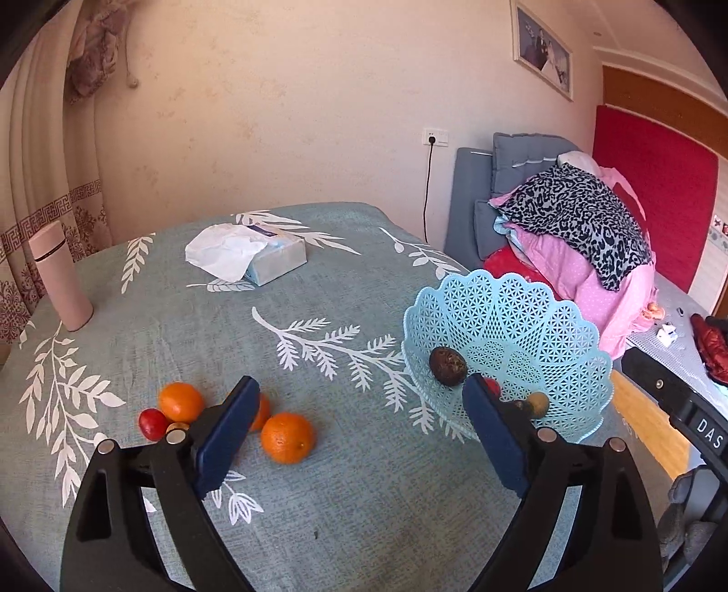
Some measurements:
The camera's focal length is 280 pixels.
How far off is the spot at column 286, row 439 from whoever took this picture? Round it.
7 in
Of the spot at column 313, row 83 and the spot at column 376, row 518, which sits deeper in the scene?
the spot at column 313, row 83
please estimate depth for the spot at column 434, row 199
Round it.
57 in
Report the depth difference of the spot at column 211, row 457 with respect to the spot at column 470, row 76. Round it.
-41 in
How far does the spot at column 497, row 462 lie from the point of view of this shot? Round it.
3 in
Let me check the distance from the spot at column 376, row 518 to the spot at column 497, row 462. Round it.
5 in
